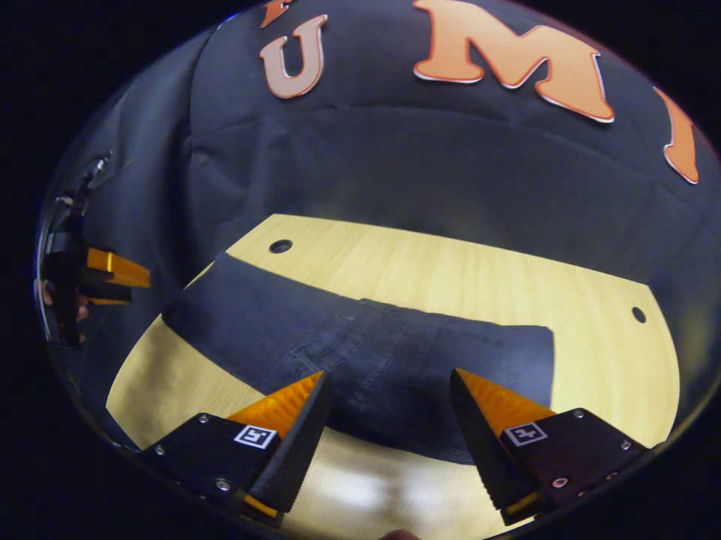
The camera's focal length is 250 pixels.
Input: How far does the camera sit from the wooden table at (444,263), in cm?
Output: roughly 47.0 cm
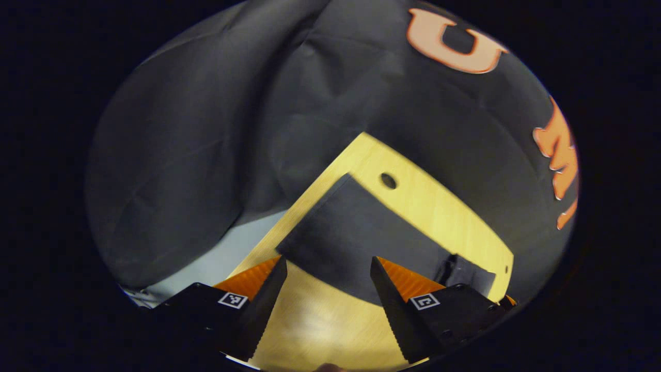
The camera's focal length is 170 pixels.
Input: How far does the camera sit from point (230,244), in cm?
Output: roughly 85.6 cm
